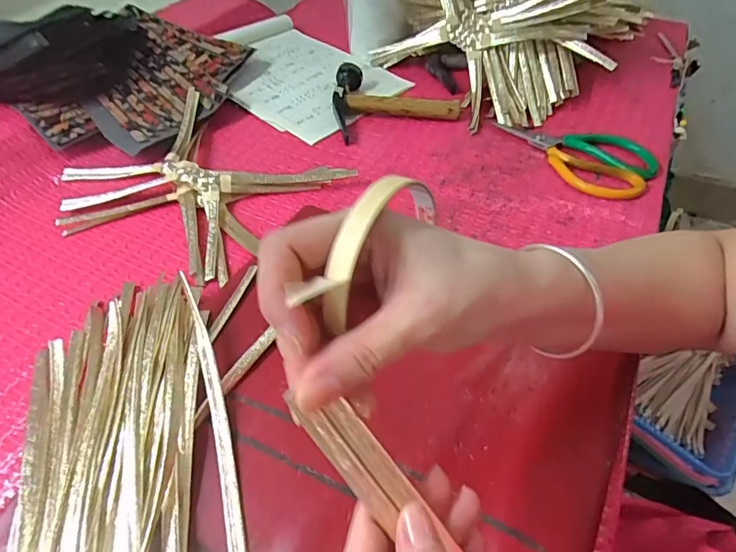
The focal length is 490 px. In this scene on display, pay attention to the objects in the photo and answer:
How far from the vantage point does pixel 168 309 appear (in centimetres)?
37.7

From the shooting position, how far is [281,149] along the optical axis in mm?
571

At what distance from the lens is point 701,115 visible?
137.0 centimetres

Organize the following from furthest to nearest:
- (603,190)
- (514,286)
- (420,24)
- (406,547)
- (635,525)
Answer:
(420,24) → (603,190) → (635,525) → (514,286) → (406,547)

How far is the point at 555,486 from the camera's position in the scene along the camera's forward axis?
0.292 meters

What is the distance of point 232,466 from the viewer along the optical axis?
0.301m

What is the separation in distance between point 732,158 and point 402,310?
5.660 ft

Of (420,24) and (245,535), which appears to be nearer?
(245,535)

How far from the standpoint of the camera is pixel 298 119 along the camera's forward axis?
61.1 centimetres

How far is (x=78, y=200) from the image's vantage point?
1.643ft

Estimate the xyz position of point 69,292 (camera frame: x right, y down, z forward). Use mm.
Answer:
(-265, 15, 433)

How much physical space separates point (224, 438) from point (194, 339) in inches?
3.09

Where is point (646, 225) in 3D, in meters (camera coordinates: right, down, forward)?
(0.268, -0.049, 0.471)

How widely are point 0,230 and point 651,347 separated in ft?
1.909

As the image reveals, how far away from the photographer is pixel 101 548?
0.259 m

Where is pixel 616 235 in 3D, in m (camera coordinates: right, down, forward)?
(0.237, -0.039, 0.466)

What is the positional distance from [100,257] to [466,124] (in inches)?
16.88

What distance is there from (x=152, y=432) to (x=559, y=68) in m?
0.576

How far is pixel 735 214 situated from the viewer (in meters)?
1.548

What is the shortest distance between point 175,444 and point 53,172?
1.307 ft

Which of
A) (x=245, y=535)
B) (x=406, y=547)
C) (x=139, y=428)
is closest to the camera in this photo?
(x=406, y=547)

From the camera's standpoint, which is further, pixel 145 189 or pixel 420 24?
pixel 420 24

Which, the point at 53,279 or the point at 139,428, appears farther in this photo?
the point at 53,279
